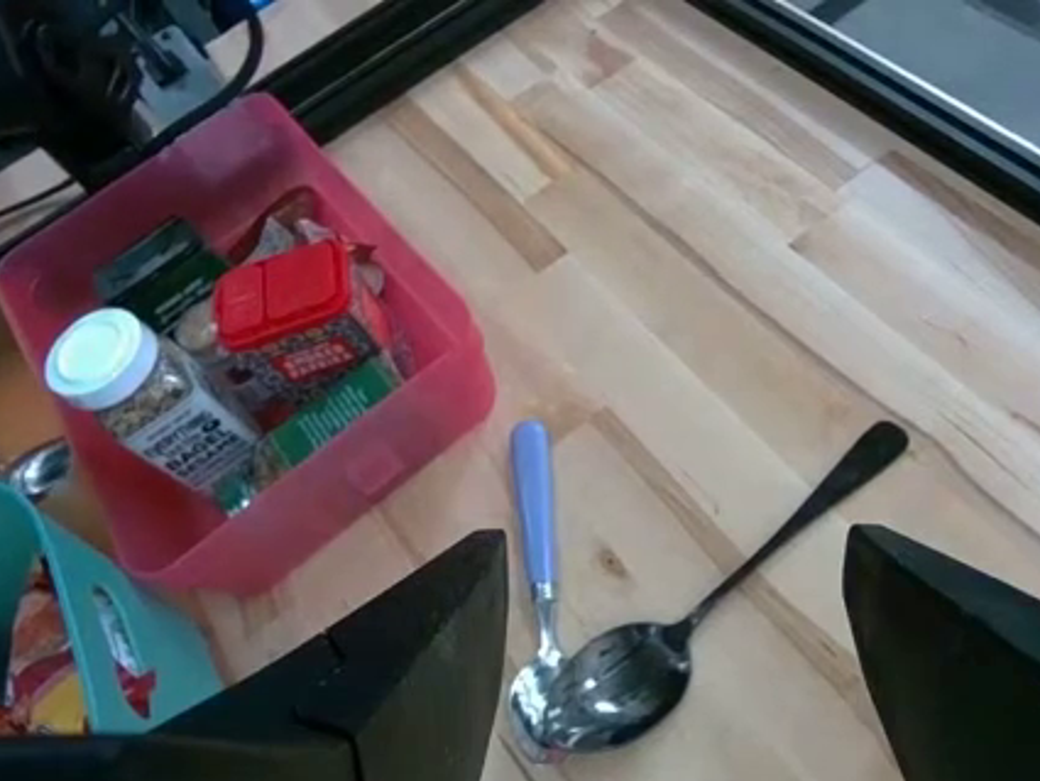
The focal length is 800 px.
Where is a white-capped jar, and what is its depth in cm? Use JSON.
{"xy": [118, 370], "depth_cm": 33.6}
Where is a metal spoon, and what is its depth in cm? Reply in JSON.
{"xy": [617, 686], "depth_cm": 32.4}
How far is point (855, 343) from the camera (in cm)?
39.7
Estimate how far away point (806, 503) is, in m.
0.364
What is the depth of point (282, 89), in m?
0.555
